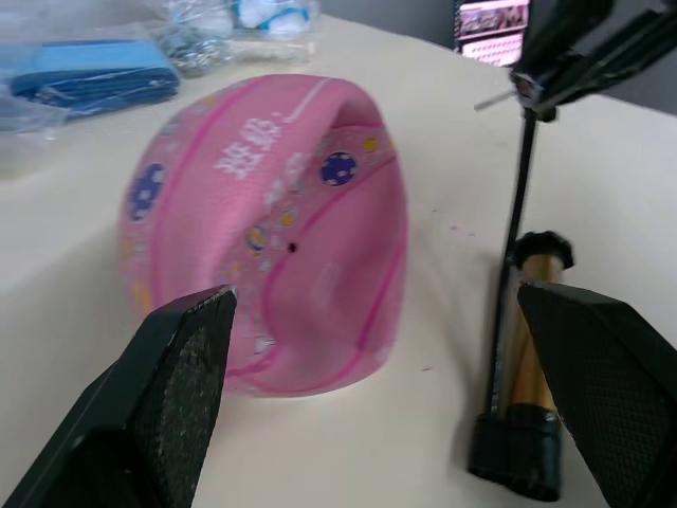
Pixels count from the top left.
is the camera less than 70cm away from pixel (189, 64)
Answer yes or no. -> yes
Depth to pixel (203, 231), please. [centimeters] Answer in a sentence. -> The z-distance from the camera to pixel (203, 231) is 15cm.
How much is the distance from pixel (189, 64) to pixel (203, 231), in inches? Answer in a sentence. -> Pixel (189, 64) and pixel (203, 231) sit about 20in from each other.
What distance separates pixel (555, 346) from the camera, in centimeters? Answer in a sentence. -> Pixel (555, 346) appears at a camera distance of 9cm.
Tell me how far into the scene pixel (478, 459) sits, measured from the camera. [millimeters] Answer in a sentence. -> From where the picture was taken, pixel (478, 459) is about 218mm away.
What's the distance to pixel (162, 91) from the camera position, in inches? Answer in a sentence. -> The z-distance from the camera to pixel (162, 91) is 19in.
